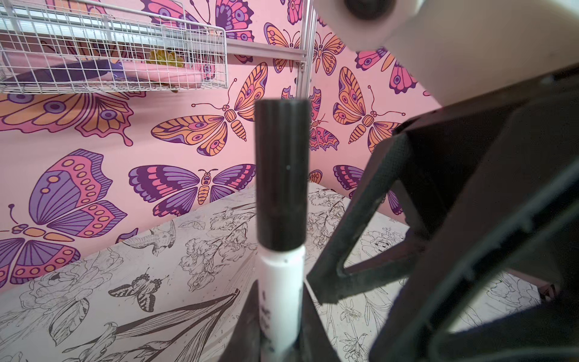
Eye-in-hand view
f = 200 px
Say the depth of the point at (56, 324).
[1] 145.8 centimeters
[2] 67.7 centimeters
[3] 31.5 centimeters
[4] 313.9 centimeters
[3]
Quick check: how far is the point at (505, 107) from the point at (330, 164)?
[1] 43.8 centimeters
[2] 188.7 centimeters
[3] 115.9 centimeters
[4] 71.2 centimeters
[4]
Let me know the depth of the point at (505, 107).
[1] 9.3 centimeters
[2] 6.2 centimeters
[2]
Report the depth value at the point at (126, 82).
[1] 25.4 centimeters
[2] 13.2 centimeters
[1]
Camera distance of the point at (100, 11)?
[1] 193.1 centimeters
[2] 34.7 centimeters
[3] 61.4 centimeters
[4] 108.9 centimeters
[2]
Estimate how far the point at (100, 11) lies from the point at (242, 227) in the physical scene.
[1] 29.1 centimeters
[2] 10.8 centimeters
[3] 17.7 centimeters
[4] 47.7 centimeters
[4]
